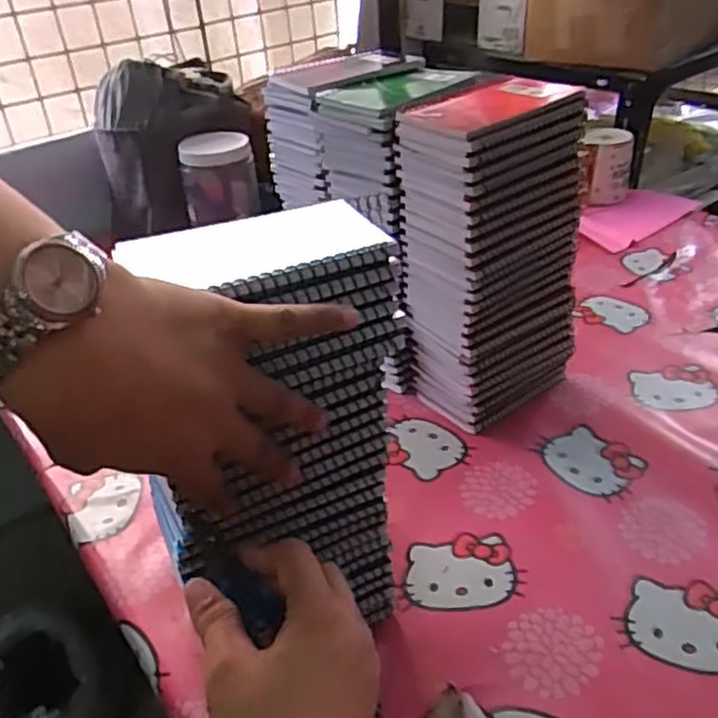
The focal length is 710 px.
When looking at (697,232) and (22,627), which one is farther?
(22,627)

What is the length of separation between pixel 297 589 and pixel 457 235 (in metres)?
0.326

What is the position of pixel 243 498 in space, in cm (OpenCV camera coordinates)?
(-6.4, 7.8, 39.6)

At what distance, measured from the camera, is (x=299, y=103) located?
663 millimetres

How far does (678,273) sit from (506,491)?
0.441 metres

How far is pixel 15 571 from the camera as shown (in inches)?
48.00

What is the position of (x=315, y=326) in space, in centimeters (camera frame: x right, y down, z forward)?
(-2.0, -1.5, 33.1)

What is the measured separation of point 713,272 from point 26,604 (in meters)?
1.167

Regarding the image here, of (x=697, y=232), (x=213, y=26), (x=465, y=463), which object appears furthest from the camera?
(x=213, y=26)

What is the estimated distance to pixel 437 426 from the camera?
0.670 meters

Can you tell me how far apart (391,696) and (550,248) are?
15.02 inches

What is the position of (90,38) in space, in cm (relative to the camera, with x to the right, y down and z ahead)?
(-38.9, -46.4, 102.4)

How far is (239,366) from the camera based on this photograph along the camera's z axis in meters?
0.314

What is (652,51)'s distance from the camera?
1009 mm

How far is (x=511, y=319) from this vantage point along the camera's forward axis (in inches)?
24.46

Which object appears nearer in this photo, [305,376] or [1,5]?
[305,376]

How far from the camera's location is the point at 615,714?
0.434m

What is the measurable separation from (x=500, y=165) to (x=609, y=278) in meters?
0.396

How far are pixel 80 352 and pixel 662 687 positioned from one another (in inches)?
16.18

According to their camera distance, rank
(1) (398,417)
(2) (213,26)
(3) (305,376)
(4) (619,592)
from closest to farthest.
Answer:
(3) (305,376), (4) (619,592), (1) (398,417), (2) (213,26)

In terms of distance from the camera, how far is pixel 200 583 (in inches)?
13.80

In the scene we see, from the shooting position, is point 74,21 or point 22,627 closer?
point 74,21

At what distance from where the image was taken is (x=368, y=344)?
0.383m
